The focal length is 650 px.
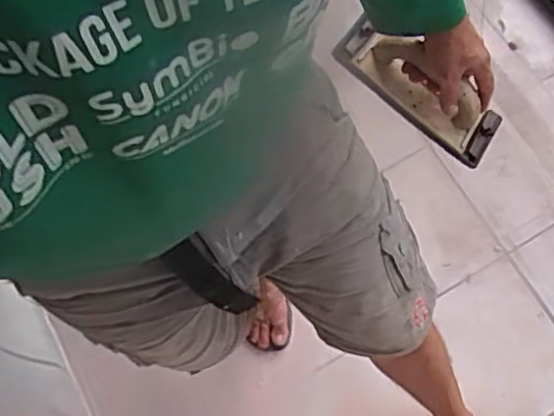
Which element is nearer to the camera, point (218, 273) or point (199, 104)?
point (199, 104)

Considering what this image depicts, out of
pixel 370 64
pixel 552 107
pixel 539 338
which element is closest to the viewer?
pixel 370 64

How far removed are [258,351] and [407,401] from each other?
31.8 centimetres

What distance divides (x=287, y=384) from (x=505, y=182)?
630 millimetres

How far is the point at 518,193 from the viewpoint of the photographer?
136.5 centimetres

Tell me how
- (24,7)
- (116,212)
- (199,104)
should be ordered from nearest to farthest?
(24,7) < (199,104) < (116,212)

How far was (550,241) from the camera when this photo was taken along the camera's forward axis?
1304 millimetres

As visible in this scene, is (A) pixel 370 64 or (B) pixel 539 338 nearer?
(A) pixel 370 64

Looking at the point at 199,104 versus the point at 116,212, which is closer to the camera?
the point at 199,104

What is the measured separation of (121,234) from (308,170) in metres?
0.26

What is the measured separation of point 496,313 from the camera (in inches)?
50.11

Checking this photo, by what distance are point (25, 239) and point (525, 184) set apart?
48.04 inches

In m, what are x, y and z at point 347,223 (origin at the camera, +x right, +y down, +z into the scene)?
(0.075, 0.016, 0.666)

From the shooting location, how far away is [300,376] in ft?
4.29

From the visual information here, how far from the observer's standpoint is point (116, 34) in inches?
10.24

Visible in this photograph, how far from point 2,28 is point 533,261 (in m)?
1.23

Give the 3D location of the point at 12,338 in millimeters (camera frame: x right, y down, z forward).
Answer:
(-309, 158, 877)

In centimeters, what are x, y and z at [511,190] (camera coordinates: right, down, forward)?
(51.8, -3.7, 137.0)

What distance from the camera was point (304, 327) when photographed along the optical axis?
1.33 meters

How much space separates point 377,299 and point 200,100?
479 mm

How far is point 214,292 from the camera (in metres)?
0.62

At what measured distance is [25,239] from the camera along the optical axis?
35.4cm

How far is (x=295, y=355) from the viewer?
52.10 inches
